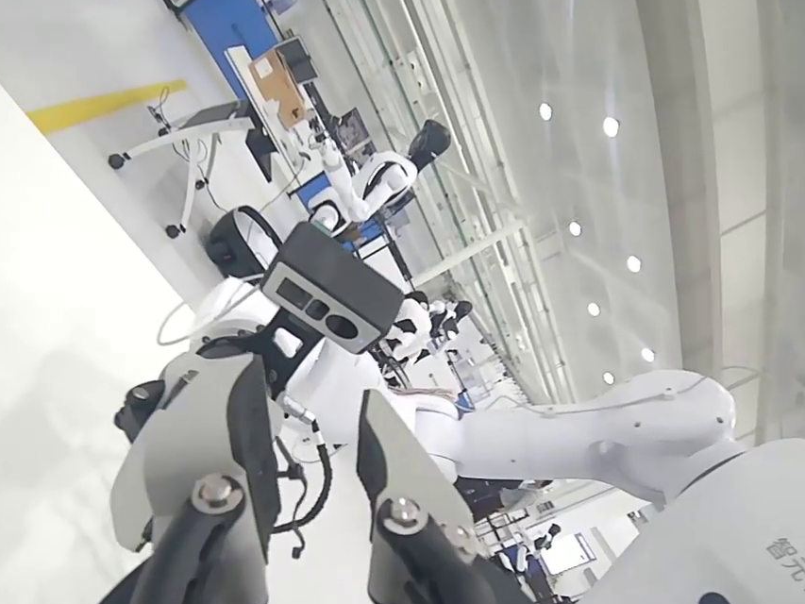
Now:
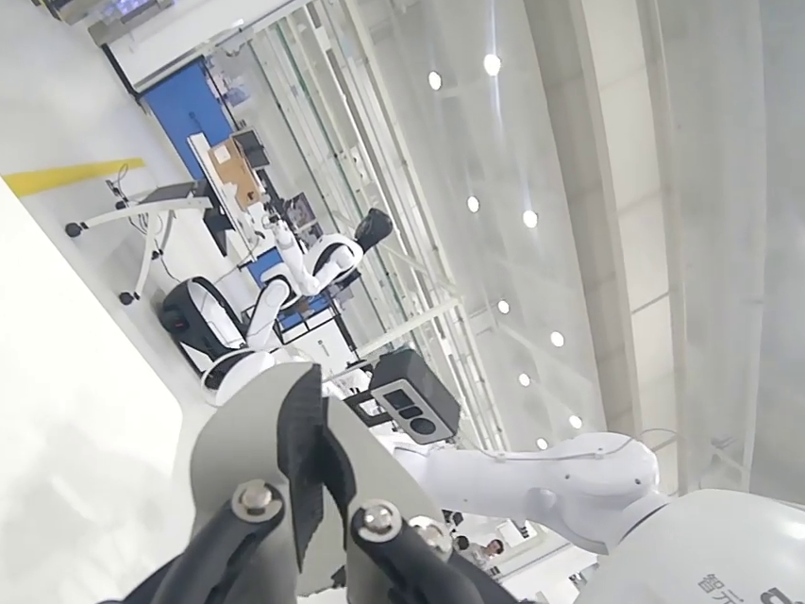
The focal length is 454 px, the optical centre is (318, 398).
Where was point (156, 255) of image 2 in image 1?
[201, 184]
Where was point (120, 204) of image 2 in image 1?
[162, 131]
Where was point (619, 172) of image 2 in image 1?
[715, 70]
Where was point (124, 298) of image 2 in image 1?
[170, 231]
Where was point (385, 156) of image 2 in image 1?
[446, 60]
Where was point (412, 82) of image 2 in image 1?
out of view
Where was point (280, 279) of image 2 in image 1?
[329, 205]
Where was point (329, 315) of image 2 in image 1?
[383, 242]
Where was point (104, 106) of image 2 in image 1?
[142, 24]
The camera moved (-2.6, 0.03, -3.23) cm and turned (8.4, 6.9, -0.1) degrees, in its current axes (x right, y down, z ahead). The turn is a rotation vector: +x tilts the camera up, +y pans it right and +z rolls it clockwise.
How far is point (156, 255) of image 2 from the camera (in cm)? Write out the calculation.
Match in image 1: (201, 184)
Lens distortion: small
Without the rotation = (201, 184) rotated by (-8.4, -6.9, 0.1) degrees = (149, 254)
Shift in x = 149 − 156 = -7 px, too small to triangulate
Depth ≈ 315.7 cm
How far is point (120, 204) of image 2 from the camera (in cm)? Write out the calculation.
Match in image 1: (162, 131)
Lens distortion: small
Without the rotation = (162, 131) rotated by (-8.4, -6.9, 0.1) degrees = (112, 204)
Shift in x = 112 − 120 = -8 px, too small to triangulate
Depth ≈ 309.0 cm
